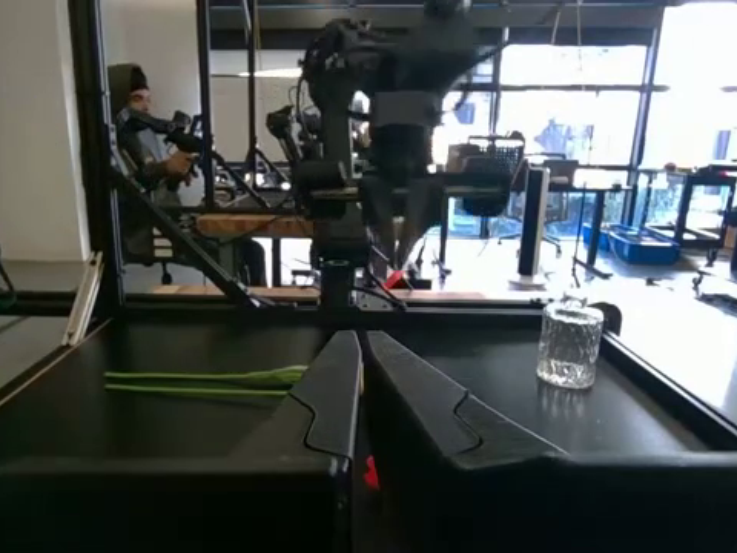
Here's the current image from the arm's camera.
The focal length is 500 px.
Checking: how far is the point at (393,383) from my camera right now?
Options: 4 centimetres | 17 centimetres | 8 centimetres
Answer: 8 centimetres
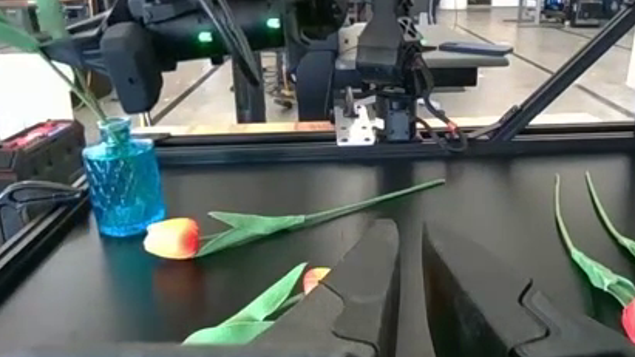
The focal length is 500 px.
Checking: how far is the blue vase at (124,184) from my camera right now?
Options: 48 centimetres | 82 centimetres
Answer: 48 centimetres
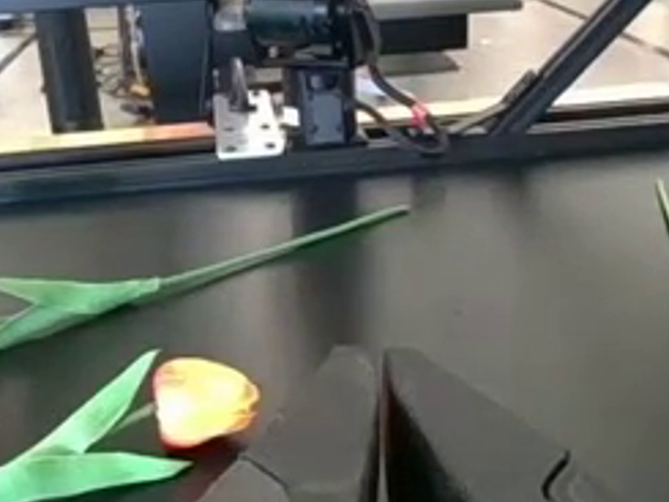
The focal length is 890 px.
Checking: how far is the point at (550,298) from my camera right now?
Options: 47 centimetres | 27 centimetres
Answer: 47 centimetres
